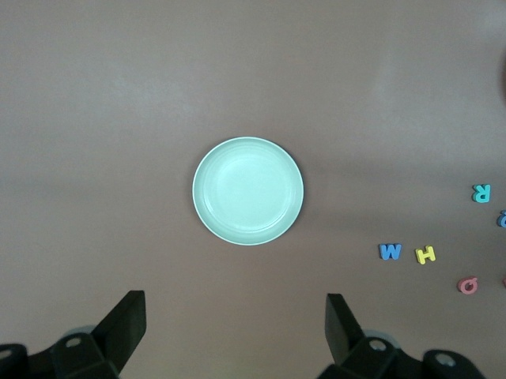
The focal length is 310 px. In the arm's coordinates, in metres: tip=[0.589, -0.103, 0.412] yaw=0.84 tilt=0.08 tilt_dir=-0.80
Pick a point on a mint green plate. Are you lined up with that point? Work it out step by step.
Mint green plate: pixel (248, 187)
Going straight down, the gripper lands at: (251, 189)
Gap right in the image ~ -0.005 m
Gap up in the image ~ 0.003 m
Image right, in the arm's axes = (cos(yaw), sin(yaw)) = (cos(0.84), sin(0.84)) = (0.667, 0.745)
Image up, in the arm's axes = (-sin(yaw), cos(yaw)) = (-0.745, 0.667)
Move = gap right * image right + gap up * image up = -0.005 * (0.667, 0.745) + 0.003 * (-0.745, 0.667) = (-0.006, -0.002) m
Goal = tip + move = (0.589, -0.103) + (-0.006, -0.002) = (0.583, -0.105) m
Distance to move = sqrt((-0.006)**2 + (-0.002)**2) = 0.006 m
Lined up (within 0.02 m)? 0.006 < 0.02, so yes
